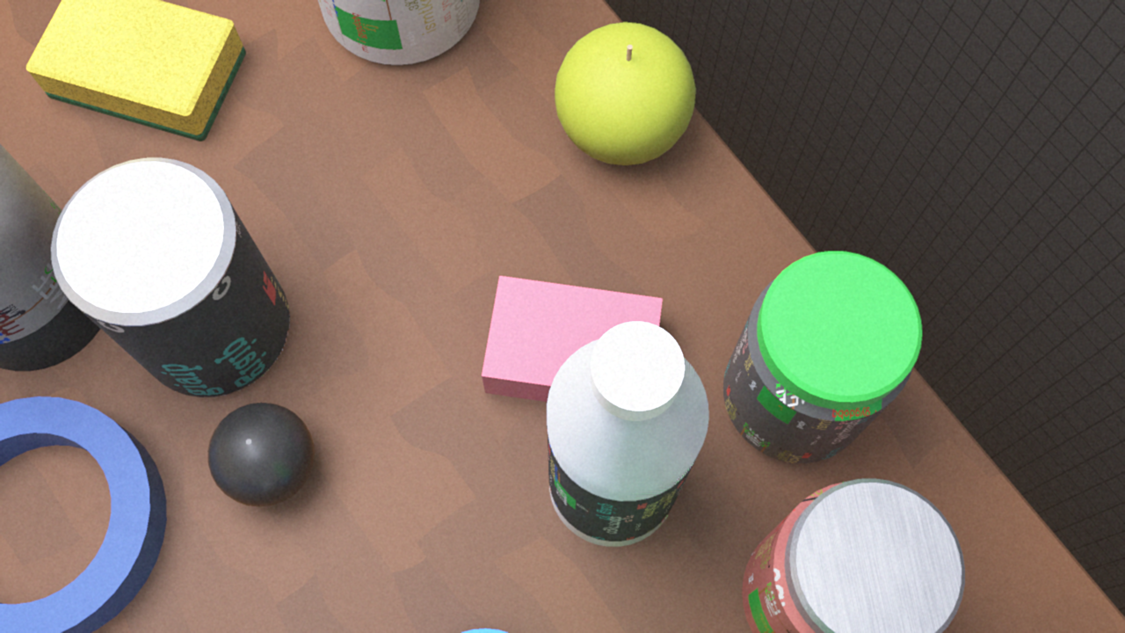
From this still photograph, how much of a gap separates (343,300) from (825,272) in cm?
23.9

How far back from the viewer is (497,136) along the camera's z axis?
0.606 meters

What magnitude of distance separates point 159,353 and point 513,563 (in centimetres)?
18.1

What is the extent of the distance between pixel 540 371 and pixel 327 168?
16.4cm

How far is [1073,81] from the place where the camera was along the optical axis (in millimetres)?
853

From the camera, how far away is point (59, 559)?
53.0cm

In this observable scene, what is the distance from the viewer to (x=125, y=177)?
0.475 m

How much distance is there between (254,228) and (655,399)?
11.58 inches

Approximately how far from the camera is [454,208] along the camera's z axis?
0.592m

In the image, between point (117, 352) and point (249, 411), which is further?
point (117, 352)

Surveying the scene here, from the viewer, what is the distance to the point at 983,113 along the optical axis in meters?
0.967

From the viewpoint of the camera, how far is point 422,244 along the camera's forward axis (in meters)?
0.585

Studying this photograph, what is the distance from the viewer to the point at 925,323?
4.141 feet

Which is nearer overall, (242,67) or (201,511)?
(201,511)

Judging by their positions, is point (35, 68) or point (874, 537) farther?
point (35, 68)

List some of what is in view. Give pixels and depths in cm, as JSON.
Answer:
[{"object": "ball", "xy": [260, 454], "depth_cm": 50.1}, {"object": "bottle", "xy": [623, 433], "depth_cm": 39.3}]

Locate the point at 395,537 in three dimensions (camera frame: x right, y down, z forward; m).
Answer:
(-0.077, 0.102, 0.534)

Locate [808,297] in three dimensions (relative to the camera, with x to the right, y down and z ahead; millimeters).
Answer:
(99, -8, 466)
